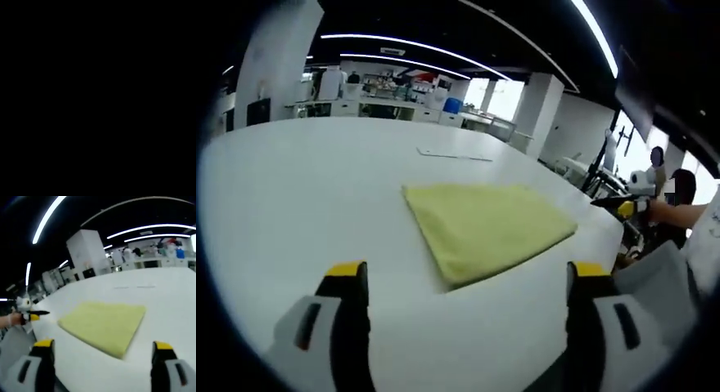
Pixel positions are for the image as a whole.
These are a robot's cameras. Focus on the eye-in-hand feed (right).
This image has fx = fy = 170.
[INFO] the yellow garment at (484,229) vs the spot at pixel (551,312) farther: yellow garment at (484,229)
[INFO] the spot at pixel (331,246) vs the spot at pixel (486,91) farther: spot at pixel (486,91)
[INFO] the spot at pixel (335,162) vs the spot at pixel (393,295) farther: spot at pixel (335,162)
